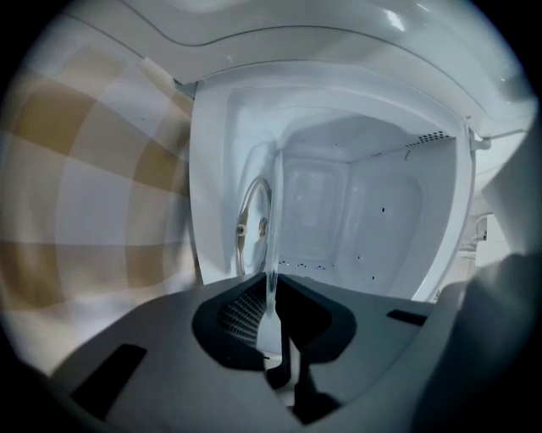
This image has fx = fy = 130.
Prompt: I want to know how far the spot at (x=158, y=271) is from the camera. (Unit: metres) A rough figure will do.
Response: Looks like 0.07m.

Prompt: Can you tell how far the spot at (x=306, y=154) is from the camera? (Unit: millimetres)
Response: 263mm, roughly.

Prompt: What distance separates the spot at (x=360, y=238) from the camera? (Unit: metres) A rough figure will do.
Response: 0.23m.

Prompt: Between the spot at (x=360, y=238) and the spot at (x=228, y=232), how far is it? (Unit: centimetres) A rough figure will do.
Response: About 25cm.

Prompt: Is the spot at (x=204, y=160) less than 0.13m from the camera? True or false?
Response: True

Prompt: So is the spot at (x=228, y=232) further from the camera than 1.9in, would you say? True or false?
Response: True

